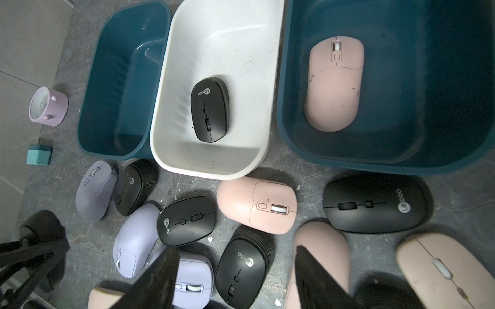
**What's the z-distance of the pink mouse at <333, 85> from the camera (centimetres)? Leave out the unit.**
19.3

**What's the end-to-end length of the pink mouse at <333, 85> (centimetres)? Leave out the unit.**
10.9

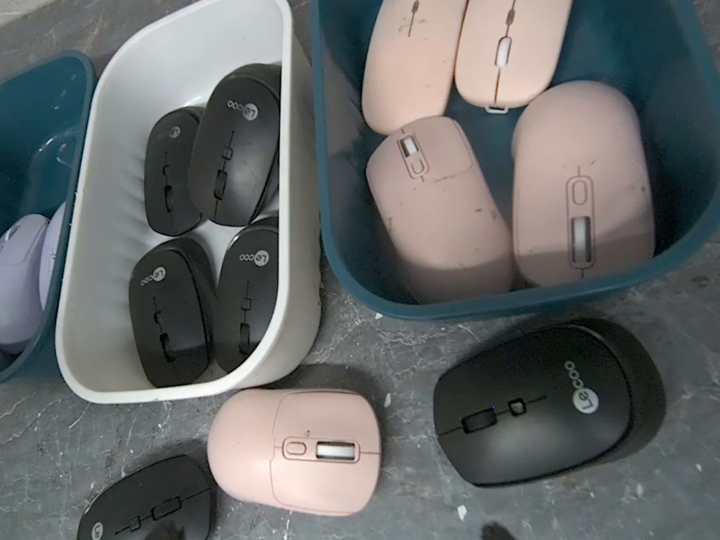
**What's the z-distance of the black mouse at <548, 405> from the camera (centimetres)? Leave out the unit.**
20.3

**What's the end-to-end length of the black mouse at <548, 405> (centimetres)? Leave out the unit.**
8.9

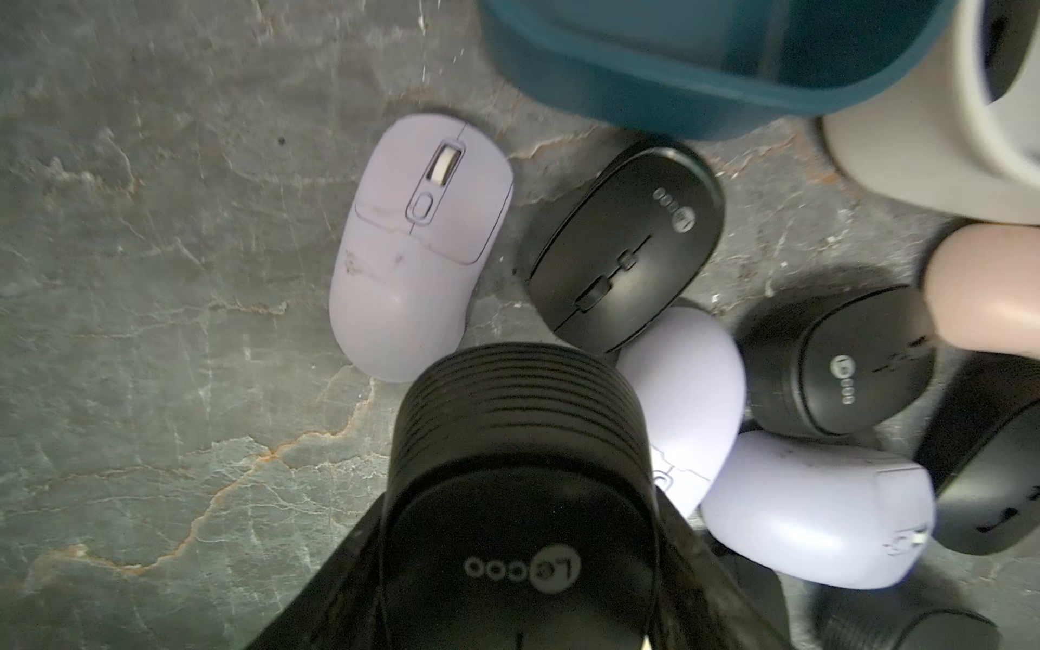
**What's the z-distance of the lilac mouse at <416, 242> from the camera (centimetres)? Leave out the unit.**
13.6

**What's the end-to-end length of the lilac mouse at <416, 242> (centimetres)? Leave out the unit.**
10.9

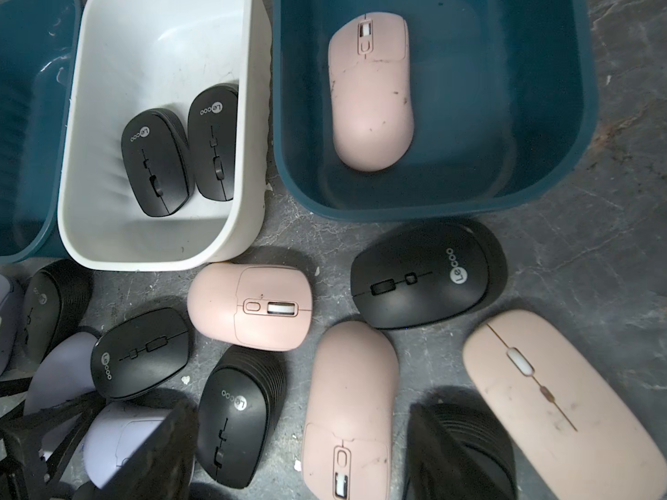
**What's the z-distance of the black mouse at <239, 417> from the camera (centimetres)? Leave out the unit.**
21.3

